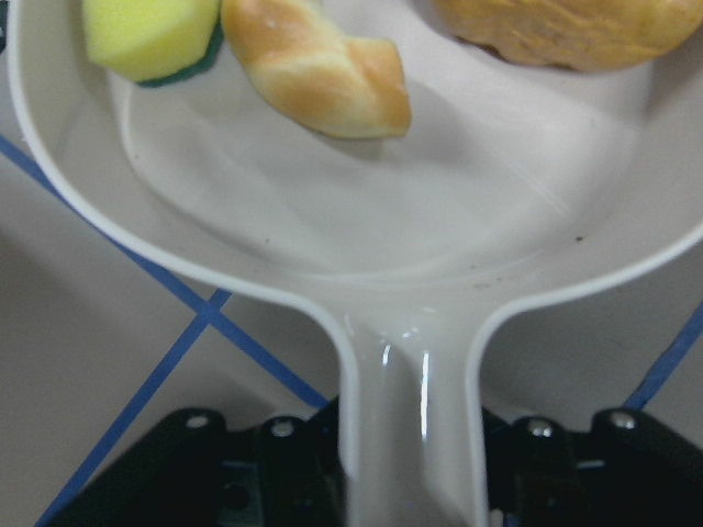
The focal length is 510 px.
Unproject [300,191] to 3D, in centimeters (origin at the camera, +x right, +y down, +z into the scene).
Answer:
(-2.2, -2.8, 20.2)

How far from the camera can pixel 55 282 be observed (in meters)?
0.338

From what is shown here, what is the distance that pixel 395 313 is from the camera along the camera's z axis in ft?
0.439

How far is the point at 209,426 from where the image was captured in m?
0.102

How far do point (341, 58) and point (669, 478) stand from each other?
14.7 centimetres

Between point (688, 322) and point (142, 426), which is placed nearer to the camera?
point (688, 322)

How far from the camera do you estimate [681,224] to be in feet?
0.497

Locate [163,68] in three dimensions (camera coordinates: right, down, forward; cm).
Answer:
(-7.3, -7.3, 19.2)

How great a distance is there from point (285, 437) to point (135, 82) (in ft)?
0.521

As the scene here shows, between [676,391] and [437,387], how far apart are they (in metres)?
0.246

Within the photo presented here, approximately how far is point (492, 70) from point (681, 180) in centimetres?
8.2

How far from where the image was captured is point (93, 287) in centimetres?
33.6

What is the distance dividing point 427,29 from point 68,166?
0.144 metres

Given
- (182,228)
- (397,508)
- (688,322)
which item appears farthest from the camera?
(688,322)

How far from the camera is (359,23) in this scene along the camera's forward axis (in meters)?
0.202

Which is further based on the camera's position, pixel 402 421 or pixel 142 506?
pixel 402 421

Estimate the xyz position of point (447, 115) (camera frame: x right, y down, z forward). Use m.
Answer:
(0.037, -0.059, 0.204)

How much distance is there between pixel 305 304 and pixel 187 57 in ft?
0.382

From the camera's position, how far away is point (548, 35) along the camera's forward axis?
0.598 feet

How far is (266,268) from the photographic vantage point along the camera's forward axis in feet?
0.627

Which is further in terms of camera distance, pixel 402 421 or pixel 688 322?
pixel 688 322

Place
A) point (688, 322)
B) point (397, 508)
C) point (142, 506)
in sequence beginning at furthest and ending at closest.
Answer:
1. point (688, 322)
2. point (397, 508)
3. point (142, 506)

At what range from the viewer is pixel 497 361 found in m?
0.304
